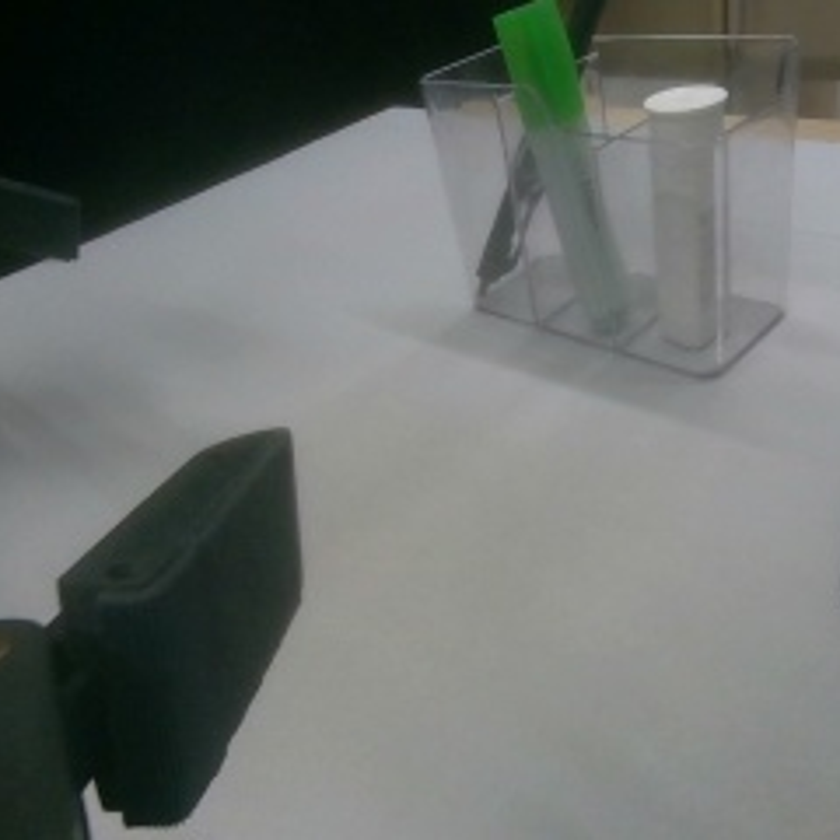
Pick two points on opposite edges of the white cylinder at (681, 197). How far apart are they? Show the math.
Physical span ≈ 8.4 cm
Edges: (675, 340), (686, 88)
Span in pixels = √((686 - 675)² + (340 - 88)²) = 252 px
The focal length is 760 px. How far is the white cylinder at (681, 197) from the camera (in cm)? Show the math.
Depth = focal length × physical span / span in pixels = 760 × 8.4 / 252 = 25.3 cm
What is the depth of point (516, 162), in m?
0.280
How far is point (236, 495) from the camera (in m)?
0.077
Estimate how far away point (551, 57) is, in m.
0.262
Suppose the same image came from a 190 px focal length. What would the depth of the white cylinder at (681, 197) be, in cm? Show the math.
Depth = focal length × physical span / span in pixels = 190 × 8.4 / 252 = 6.3 cm
